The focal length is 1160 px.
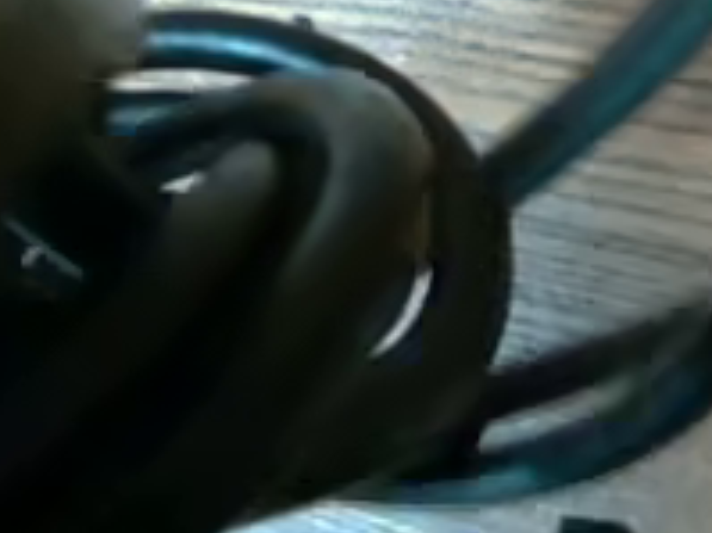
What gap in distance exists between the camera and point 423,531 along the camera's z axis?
0.190m

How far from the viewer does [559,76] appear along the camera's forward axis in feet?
0.504

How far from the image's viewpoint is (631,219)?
155mm

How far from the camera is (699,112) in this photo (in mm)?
145

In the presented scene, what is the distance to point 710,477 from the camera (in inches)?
6.33

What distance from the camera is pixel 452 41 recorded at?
16.1 cm
